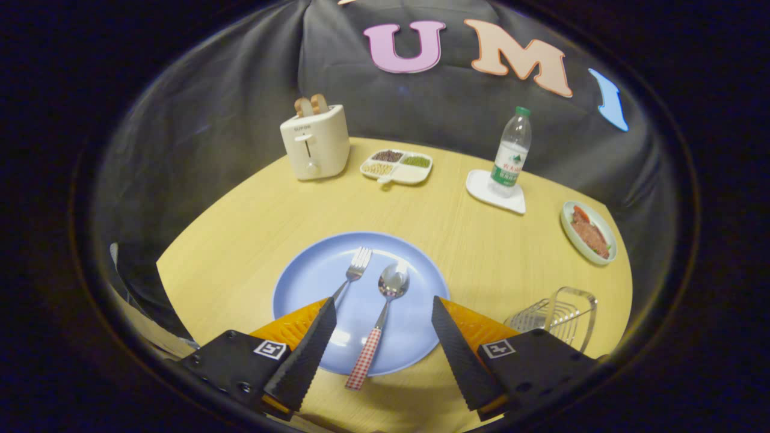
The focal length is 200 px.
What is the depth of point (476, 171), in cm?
45.3
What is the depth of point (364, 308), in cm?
21.4
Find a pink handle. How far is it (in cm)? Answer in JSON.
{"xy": [370, 344], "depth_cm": 17.0}
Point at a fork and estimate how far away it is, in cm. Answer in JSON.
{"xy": [359, 262], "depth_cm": 25.8}
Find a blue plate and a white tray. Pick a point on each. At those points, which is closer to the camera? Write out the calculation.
Blue plate: at (311, 278), depth ≈ 23.9 cm
White tray: at (410, 175), depth ≈ 42.1 cm
Depths: 23.9 < 42.1
Closer: blue plate
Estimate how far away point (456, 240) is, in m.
0.30
